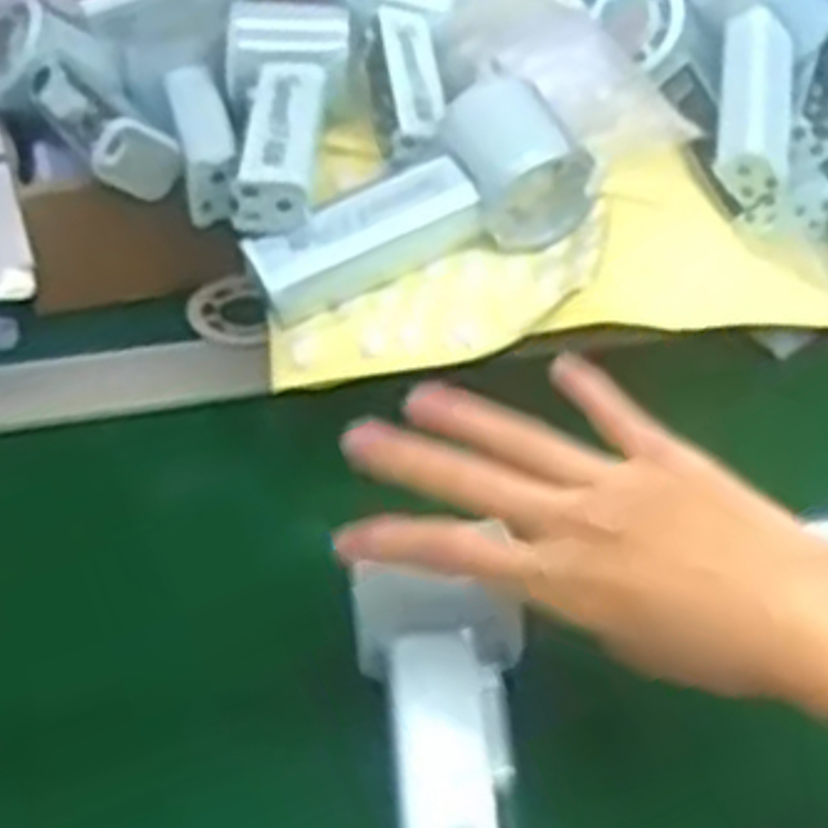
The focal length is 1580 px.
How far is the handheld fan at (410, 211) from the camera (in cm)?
69.1
